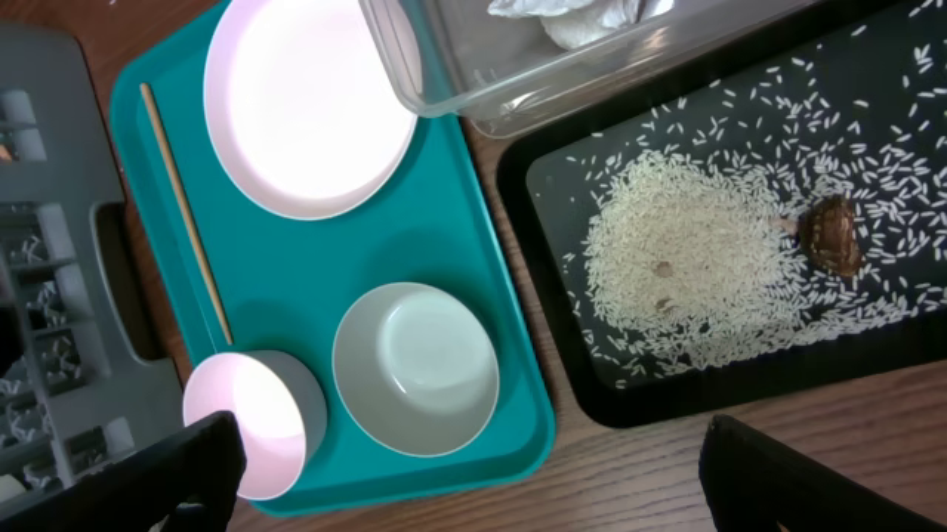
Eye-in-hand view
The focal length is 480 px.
<question>How deep is the white plate near (x=311, y=124) relative to the fingertips, in the gripper's pointing direction?</question>
<answer>30.6 cm</answer>
<question>How far away is the teal tray near (x=293, y=268) from the hand's fingertips?</question>
<answer>33.4 cm</answer>
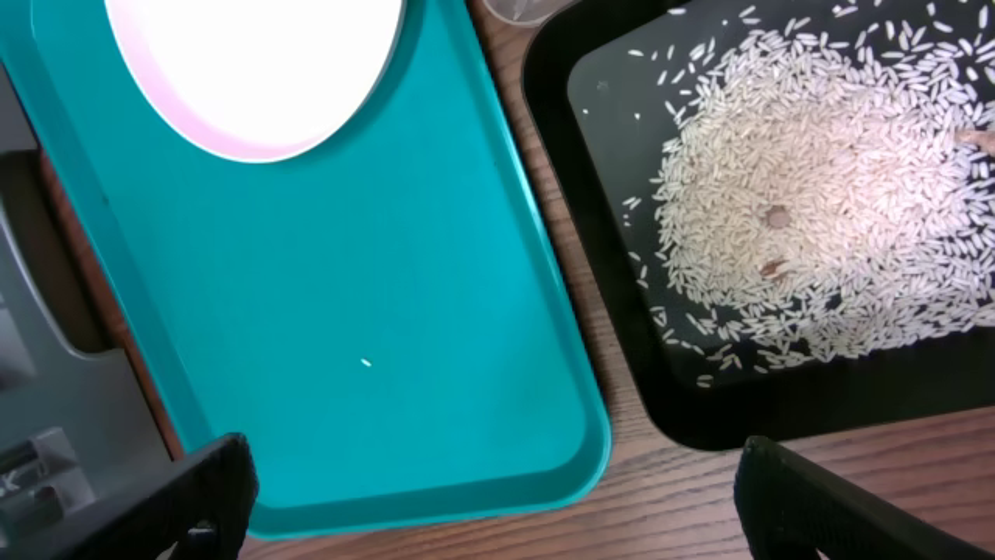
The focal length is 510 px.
<question>How deep is the teal tray near (x=322, y=262) relative to the fingertips, in the gripper's pointing direction?</question>
<answer>20.2 cm</answer>
<question>How far away is the black tray near (x=927, y=380) from the hand's fingertips?</question>
<answer>19.8 cm</answer>
